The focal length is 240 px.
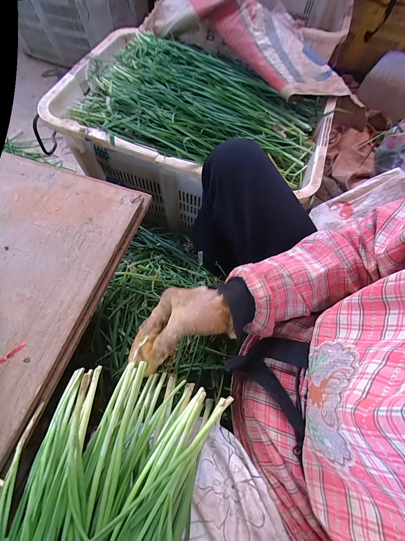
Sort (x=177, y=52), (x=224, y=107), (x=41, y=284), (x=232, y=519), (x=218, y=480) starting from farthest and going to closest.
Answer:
1. (x=177, y=52)
2. (x=224, y=107)
3. (x=41, y=284)
4. (x=218, y=480)
5. (x=232, y=519)

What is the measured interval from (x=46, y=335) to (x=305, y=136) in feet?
2.237

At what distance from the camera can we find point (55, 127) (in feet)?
1.811

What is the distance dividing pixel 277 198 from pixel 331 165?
79.1 cm

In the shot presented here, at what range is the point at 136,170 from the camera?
61.4cm

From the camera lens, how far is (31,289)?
0.361m

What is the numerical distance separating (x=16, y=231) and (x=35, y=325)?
0.168 meters

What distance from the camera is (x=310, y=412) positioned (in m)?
0.236

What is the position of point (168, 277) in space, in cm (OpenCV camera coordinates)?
(-8.2, 1.8, 59.3)

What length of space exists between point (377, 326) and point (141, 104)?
644 millimetres

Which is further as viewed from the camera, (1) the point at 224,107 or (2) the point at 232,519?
(1) the point at 224,107

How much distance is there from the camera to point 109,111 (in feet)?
1.899

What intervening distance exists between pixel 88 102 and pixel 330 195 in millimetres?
875

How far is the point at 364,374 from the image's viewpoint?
18.8 cm

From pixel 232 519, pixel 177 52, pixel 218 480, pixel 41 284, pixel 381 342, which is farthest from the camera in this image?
pixel 177 52

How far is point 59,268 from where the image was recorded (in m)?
0.376

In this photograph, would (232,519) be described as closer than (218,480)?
Yes

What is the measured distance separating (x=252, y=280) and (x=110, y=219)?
0.885ft

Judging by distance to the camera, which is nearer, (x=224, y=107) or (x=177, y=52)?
(x=224, y=107)

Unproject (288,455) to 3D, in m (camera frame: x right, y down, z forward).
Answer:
(0.094, 0.202, 0.268)

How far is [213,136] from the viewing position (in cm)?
56.5

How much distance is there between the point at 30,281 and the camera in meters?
0.366

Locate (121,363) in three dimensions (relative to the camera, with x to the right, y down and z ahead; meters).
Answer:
(-0.174, 0.199, 0.525)
